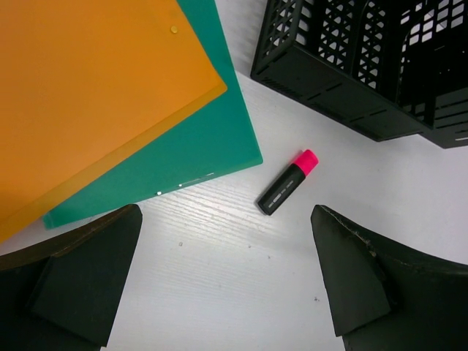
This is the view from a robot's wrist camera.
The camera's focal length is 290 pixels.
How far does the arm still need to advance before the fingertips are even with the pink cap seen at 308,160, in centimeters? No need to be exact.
17 cm
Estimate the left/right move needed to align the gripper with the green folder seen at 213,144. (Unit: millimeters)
left: 19 mm
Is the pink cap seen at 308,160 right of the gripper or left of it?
right
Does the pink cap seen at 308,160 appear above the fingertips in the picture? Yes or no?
yes
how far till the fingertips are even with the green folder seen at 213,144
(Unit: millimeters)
156 mm
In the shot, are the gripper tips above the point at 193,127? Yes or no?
no
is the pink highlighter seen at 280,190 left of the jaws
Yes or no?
no
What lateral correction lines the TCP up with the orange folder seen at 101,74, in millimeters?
left: 123 mm
